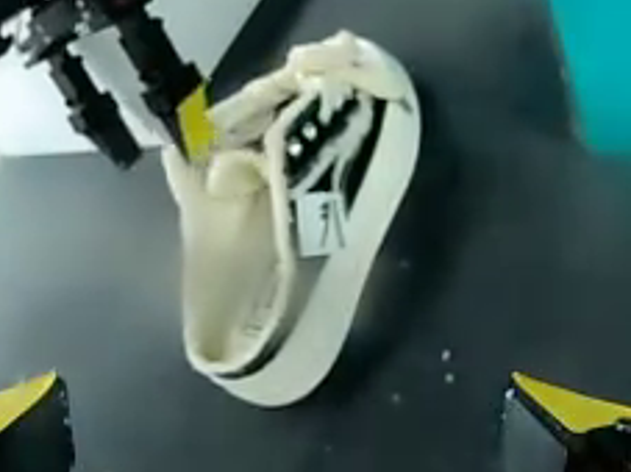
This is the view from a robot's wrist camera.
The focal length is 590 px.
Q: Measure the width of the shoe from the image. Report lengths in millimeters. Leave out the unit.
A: 131
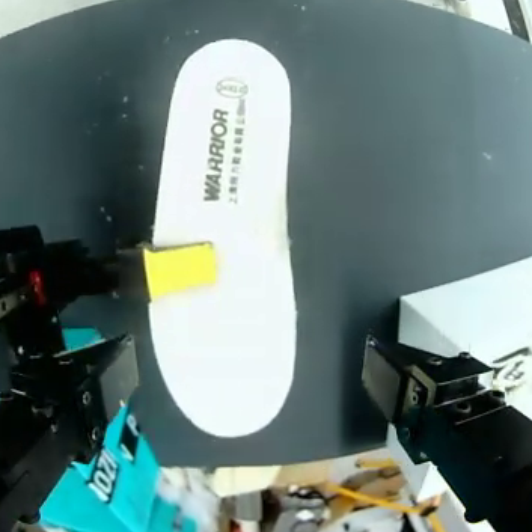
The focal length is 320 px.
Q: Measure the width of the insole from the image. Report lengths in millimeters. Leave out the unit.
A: 73
